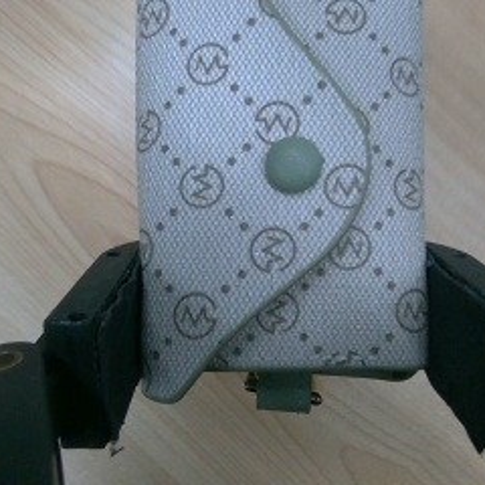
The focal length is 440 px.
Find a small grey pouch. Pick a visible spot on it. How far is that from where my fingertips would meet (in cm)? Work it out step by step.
Where the fingertips would meet: at (278, 267), depth ≈ 11.2 cm
Small grey pouch: at (281, 182), depth ≈ 7.2 cm
Forward = object depth - fingertip depth = 7.2 - 11.2 = -4.0 cm
Right of the fingertips ≈ -0.3 cm
Down from the fingertips ≈ -1.6 cm
Total distance = √(forward² + right² + down²) = √((-4.0)² + (-0.3)² + (-1.6)²) = 4.3 cm
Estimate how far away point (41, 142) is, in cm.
15.7
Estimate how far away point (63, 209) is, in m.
0.156
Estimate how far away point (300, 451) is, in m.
0.153
